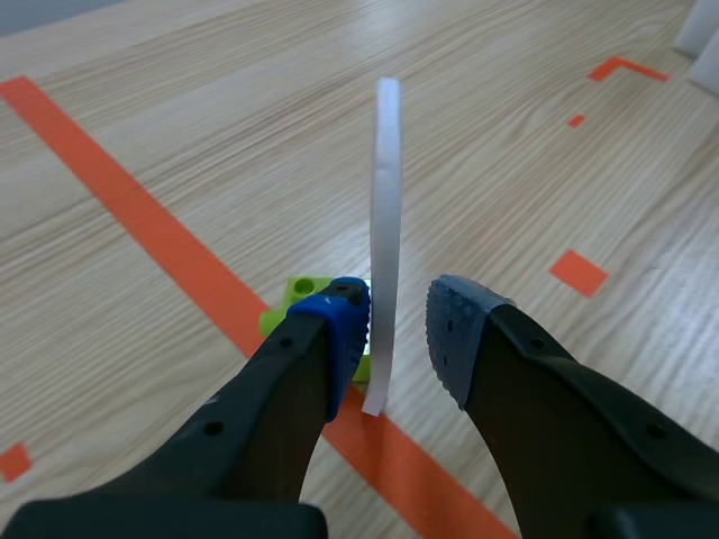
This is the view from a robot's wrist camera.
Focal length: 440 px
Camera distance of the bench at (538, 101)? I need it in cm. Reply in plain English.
I'd estimate 27.5 cm.
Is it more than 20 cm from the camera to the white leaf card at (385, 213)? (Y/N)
N.
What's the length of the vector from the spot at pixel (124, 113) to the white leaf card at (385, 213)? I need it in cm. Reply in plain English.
Roughly 21.7 cm in a straight line.
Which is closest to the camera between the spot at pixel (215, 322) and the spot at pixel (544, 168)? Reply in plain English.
Going with the spot at pixel (215, 322).
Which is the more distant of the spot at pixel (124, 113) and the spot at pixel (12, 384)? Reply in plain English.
The spot at pixel (124, 113), I'd say.
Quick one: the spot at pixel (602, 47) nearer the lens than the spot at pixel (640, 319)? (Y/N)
N.
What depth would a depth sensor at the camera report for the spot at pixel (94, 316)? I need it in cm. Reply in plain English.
The depth is 17.2 cm.
